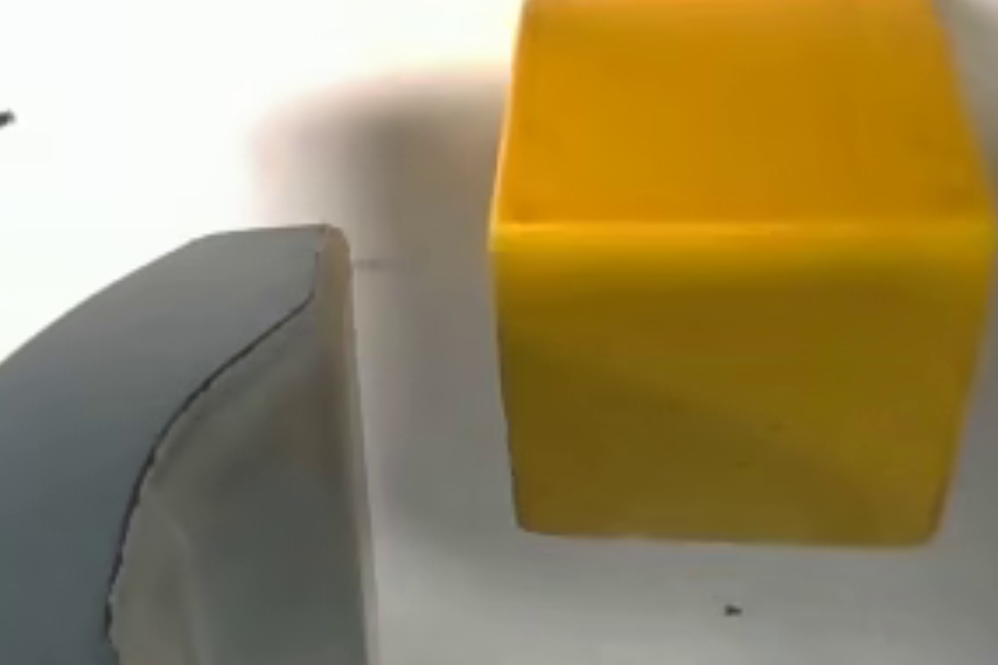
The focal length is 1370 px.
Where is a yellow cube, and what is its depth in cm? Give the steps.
Position in the image: (740, 260)
Opposite edges: (491, 260), (996, 260)
Size in pixels = 996 − 491 = 505 px
Actual size ≈ 3.9 cm
Distance from the camera = focal length × actual size ÷ size in pixels = 1370 × 3.9 ÷ 505 = 10.6 cm
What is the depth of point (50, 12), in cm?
15.3
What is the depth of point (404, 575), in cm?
21.2
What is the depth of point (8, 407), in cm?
9.6
